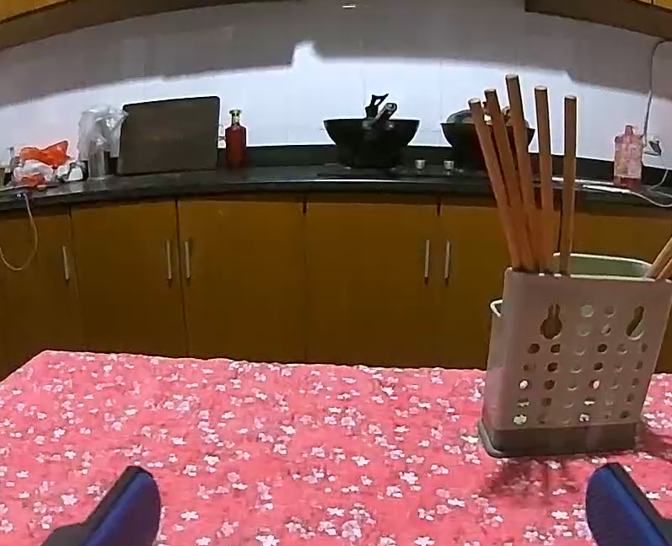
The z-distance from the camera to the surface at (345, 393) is 0.46 m.
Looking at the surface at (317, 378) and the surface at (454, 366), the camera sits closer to the surface at (317, 378).
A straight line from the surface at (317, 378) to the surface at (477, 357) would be 1.16 m long.
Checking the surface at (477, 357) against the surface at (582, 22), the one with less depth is the surface at (477, 357).
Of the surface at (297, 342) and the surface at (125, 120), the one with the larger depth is the surface at (125, 120).
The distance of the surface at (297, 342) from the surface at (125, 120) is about 1.17 m.
